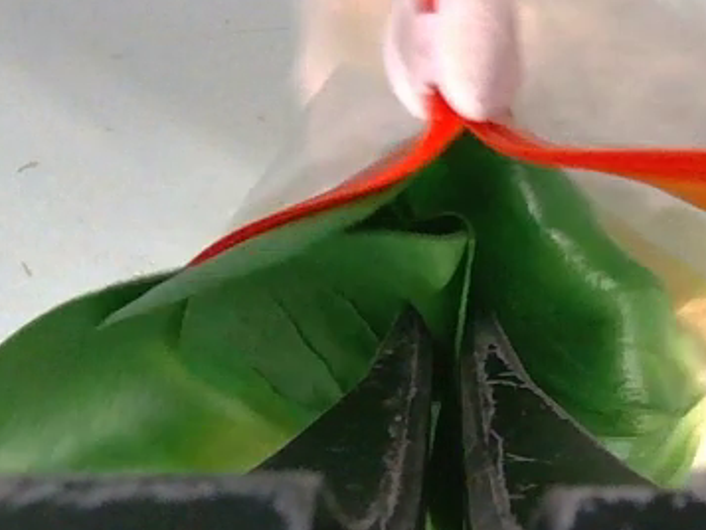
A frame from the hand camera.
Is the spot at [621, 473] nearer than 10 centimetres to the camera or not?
Yes

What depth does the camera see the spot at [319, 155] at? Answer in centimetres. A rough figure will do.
I'd estimate 33 centimetres.

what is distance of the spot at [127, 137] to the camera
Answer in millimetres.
It's 322 millimetres away.

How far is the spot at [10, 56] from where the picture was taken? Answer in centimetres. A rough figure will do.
Estimated at 31 centimetres.

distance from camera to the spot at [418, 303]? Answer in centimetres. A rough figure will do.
Maybe 13 centimetres.

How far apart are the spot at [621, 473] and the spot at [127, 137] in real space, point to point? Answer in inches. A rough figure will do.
Around 11 inches, point to point.

